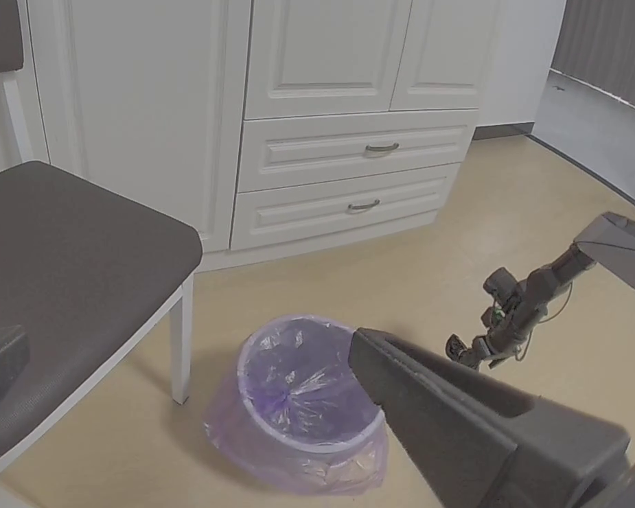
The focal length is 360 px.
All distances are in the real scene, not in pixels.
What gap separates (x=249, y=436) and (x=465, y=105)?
1017 millimetres

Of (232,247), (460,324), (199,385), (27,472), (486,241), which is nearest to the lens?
(27,472)

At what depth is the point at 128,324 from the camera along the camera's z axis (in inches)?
12.34

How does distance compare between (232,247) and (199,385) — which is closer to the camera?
(199,385)

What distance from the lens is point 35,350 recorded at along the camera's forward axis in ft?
0.821

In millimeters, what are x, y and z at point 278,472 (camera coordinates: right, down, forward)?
(-36, 320, 506)

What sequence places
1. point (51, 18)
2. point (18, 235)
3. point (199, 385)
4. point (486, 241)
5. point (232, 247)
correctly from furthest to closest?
point (486, 241)
point (232, 247)
point (199, 385)
point (51, 18)
point (18, 235)

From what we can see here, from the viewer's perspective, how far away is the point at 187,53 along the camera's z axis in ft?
1.759

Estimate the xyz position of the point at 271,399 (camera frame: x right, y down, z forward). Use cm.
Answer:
(-6.0, 22.5, 55.7)

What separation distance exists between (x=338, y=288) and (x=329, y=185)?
0.288 metres

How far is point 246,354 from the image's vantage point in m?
0.543

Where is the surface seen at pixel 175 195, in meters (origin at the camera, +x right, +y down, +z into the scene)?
(-0.305, -0.121, 0.732)

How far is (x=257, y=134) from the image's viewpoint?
73.0 centimetres

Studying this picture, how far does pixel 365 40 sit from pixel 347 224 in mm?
530

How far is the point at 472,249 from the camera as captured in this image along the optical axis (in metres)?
1.315

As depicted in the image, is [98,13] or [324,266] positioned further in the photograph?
[324,266]

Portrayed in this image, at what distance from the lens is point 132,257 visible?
0.364 metres

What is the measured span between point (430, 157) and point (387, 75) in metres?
0.354

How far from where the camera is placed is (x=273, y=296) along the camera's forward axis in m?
0.960

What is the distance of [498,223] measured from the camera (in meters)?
1.485

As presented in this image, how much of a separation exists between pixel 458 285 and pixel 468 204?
545mm

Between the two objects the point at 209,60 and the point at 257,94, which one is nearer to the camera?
the point at 209,60

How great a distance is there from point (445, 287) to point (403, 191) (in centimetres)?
31.5
